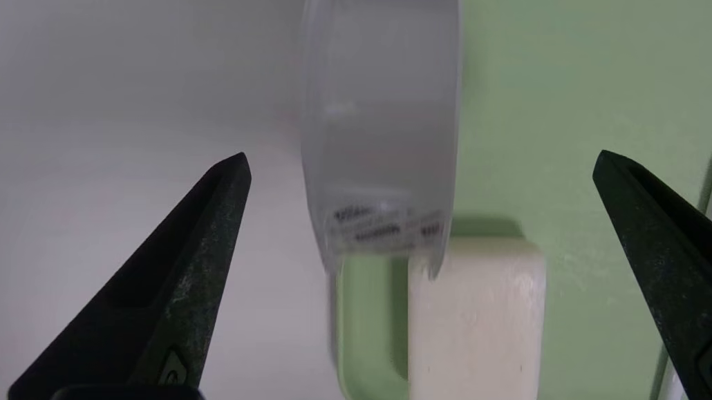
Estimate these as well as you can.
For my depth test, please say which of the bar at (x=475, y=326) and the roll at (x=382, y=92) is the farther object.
bar
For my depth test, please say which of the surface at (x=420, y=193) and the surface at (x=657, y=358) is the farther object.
surface at (x=657, y=358)
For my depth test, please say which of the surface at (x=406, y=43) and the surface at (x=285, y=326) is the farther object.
surface at (x=285, y=326)
